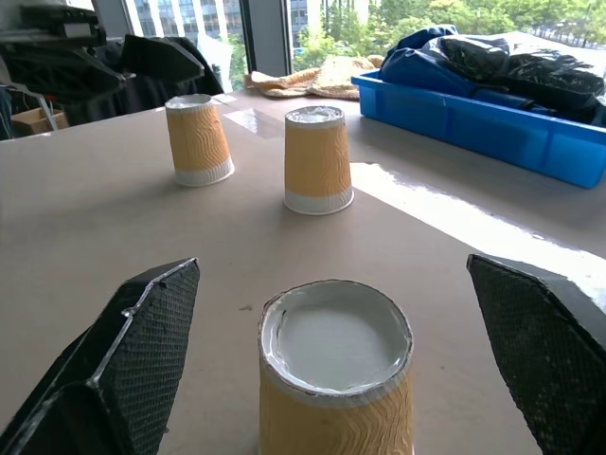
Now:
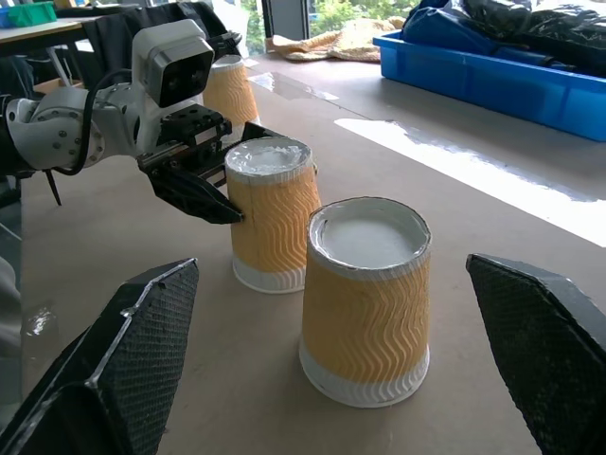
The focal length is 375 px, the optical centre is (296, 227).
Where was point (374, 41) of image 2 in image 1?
[352, 80]
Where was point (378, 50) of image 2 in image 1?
[357, 88]
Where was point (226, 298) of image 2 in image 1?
hidden
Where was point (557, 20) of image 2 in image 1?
[535, 64]
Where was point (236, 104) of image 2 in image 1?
[205, 146]
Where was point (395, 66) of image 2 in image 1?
[374, 106]
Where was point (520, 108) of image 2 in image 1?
[503, 151]
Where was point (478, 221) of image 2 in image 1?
[466, 281]
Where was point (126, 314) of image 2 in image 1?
on the gripper
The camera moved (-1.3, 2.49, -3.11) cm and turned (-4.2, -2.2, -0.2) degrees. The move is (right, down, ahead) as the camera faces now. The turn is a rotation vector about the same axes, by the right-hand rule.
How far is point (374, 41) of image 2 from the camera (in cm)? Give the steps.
Match in image 1: (352, 80)
Lens distortion: small
With the camera's turn undone = (352, 80) rotated by (4.2, 2.2, 0.2) degrees = (369, 46)
Disparity in x = 369 - 374 = -5 px, too small to triangulate
Estimated depth ~ 58.5 cm
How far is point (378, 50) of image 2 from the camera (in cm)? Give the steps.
Match in image 1: (357, 88)
Lens distortion: small
With the camera's turn undone = (357, 88) rotated by (4.2, 2.2, 0.2) degrees = (375, 55)
Disparity in y = 55 - 50 = 5 px, too small to triangulate
Estimated depth ~ 69.4 cm
